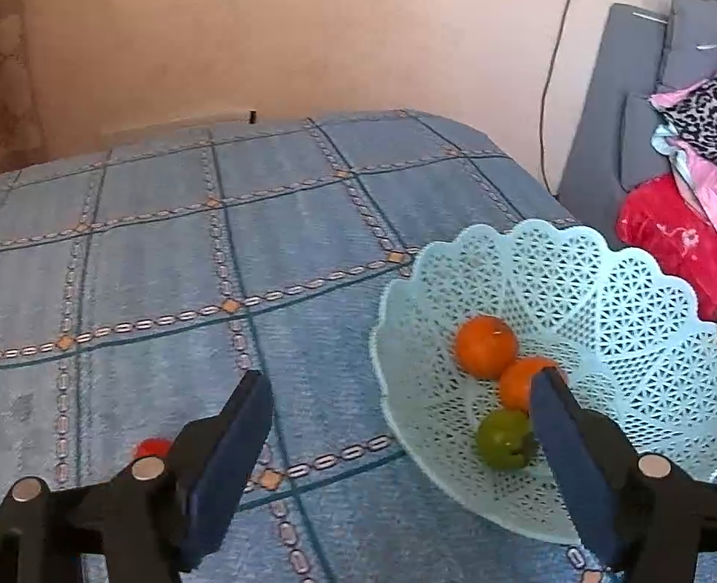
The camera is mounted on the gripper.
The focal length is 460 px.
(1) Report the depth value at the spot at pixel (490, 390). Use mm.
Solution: 263mm
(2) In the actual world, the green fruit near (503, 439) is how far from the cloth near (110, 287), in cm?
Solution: 28.6cm
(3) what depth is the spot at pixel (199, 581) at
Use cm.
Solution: 18.2cm
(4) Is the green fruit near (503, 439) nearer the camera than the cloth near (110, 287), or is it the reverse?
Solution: the green fruit
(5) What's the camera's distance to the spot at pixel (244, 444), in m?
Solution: 0.100m
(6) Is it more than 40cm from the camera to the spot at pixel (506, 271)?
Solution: no
